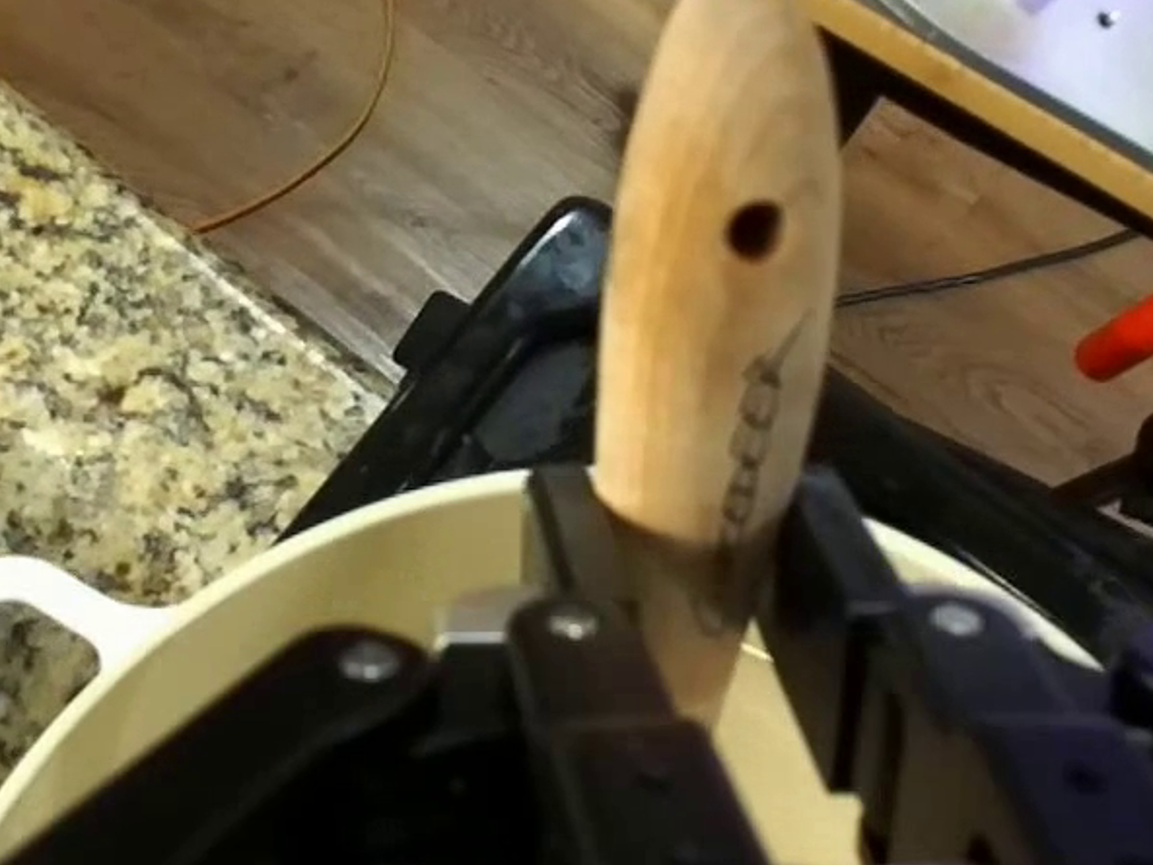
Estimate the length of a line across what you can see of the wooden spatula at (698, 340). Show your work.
Real span ≈ 2.3 cm
Edges: (599, 326), (826, 359)
Span in the image = √((826 − 599)² + (359 − 326)²) = 229 px
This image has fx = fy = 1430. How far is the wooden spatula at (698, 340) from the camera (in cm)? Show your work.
Distance = focal length × real span / span in the image = 1430 × 2.3 / 229 = 14.4 cm
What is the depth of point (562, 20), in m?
1.44
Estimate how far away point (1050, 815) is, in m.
0.09
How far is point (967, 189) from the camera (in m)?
1.42
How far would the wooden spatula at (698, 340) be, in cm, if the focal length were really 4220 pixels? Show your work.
Distance = focal length × real span / span in the image = 4220 × 2.3 / 229 = 42.4 cm
